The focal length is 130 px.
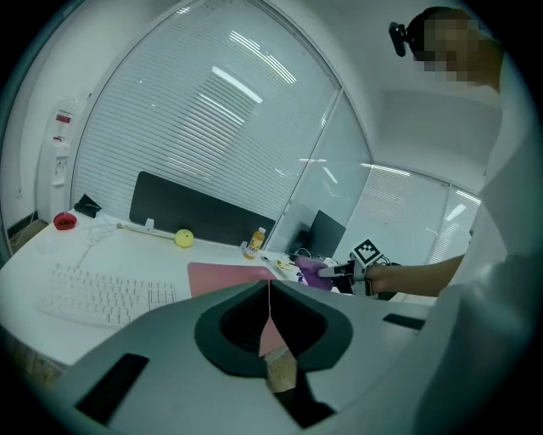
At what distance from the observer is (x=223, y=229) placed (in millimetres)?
669

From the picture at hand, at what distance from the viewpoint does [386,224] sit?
1291 millimetres

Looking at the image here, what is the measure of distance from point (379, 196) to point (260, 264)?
1798 millimetres

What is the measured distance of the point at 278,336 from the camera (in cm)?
30.4

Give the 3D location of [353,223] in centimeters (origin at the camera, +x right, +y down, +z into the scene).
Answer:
(116.9, 6.4, 160.4)

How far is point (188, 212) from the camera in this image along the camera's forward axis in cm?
53.6

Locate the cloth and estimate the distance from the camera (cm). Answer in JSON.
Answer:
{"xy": [311, 273], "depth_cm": 36.6}

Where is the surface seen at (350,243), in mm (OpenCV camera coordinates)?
(1109, 342, 1563)

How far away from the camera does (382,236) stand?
1298 millimetres

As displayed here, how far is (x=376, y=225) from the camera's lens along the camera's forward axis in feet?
4.537

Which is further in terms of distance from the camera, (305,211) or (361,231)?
(361,231)

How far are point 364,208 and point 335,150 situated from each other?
3.365 ft

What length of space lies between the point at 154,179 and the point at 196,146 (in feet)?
0.738

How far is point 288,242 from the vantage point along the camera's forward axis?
3.460 feet

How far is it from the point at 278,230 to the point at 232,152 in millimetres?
603

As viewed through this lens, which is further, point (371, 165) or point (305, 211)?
point (371, 165)

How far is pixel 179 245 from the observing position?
1.575 ft

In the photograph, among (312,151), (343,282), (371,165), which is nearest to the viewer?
(343,282)
